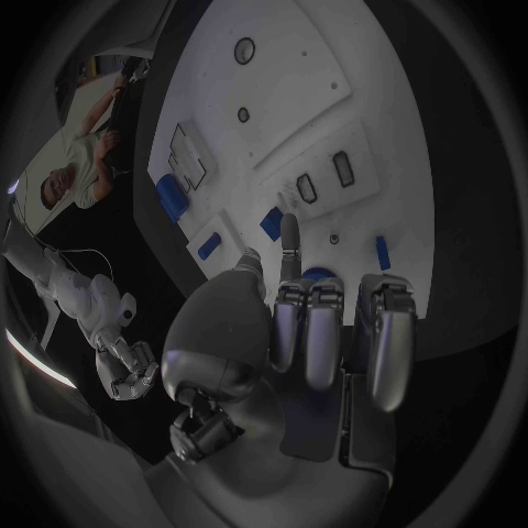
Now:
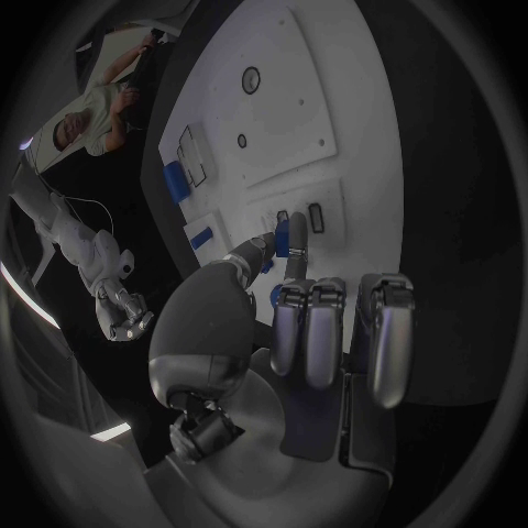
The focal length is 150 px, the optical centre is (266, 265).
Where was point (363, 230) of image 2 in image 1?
[393, 168]
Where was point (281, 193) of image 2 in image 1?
[297, 155]
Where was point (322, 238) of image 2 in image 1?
[354, 189]
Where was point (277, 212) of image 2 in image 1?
[297, 179]
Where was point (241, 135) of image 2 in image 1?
[241, 109]
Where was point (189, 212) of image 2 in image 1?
[190, 227]
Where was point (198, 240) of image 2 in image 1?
[206, 248]
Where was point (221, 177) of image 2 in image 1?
[222, 169]
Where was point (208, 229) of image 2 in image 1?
[214, 234]
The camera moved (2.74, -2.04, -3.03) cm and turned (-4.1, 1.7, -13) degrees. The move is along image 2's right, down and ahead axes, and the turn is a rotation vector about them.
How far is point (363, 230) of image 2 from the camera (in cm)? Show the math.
In image 1: (393, 168)
Lens distortion: too large to triangulate
Estimated depth ≈ 11.7 cm
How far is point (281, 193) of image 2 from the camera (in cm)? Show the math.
In image 1: (297, 155)
Lens distortion: too large to triangulate
Estimated depth ≈ 14.5 cm
